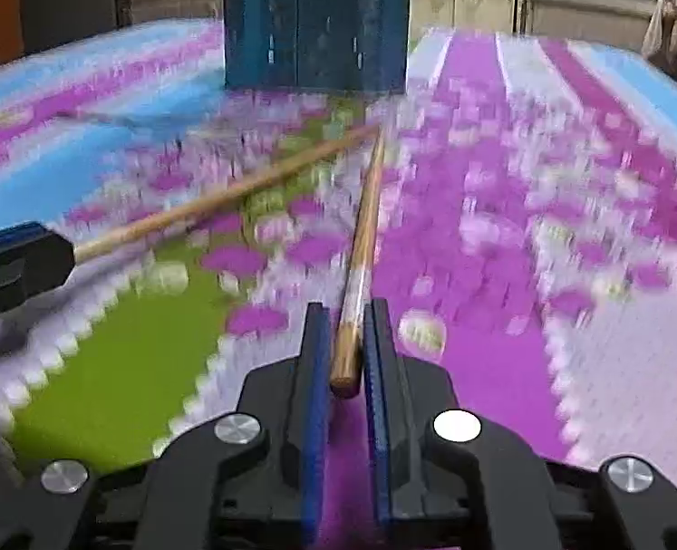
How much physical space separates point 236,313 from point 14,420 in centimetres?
7.6

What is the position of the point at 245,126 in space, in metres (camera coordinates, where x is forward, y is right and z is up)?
(0.331, -0.058, 0.090)

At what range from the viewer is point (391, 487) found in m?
0.075

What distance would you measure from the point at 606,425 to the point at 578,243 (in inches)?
3.92

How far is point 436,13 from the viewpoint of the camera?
2894mm

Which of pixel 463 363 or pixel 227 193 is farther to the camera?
pixel 227 193

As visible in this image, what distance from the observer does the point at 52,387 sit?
0.137 metres

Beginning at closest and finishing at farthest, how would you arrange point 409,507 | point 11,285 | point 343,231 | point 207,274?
point 409,507, point 11,285, point 207,274, point 343,231

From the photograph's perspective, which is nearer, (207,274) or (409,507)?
(409,507)

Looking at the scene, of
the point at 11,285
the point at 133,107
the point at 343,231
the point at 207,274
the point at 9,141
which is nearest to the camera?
the point at 11,285

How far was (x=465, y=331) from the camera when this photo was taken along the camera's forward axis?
16.4cm

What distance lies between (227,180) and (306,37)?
171mm

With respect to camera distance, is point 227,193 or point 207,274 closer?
point 207,274

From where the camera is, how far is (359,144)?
11.93 inches

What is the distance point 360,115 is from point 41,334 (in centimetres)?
25.4

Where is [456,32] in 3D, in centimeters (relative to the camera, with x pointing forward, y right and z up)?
(71.8, 16.7, 33.8)

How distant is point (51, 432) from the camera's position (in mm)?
123

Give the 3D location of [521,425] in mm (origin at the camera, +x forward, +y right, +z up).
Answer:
(131, 45, -39)

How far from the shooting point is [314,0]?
1.162 feet

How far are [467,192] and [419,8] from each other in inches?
120.93

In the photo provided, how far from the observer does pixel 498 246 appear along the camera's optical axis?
0.207 m

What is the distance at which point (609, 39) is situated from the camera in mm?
1482

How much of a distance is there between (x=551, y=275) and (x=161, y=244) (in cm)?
14.5
